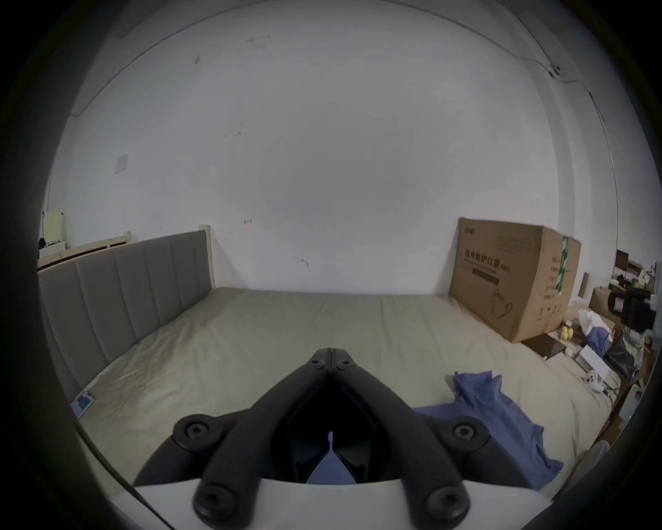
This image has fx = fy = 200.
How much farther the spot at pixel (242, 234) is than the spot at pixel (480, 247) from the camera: 199mm.
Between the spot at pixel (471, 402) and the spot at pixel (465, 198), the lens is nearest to the spot at pixel (471, 402).
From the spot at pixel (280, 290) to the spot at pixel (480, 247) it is 1149mm.
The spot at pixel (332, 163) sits 951mm from the camera.
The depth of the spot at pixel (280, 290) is 1119mm.
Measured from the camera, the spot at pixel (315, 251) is 1063mm away.
